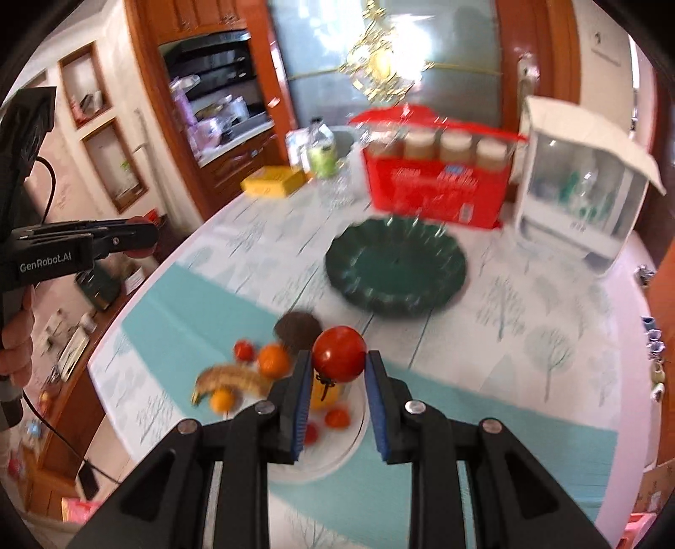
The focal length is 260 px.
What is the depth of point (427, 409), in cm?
7.6
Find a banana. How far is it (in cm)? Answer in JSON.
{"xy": [219, 376], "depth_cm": 31.5}
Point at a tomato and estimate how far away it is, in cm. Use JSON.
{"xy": [338, 351], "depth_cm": 11.2}
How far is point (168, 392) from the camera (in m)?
0.338
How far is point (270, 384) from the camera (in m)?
0.303
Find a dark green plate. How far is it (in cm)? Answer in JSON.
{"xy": [395, 265], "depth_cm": 43.2}
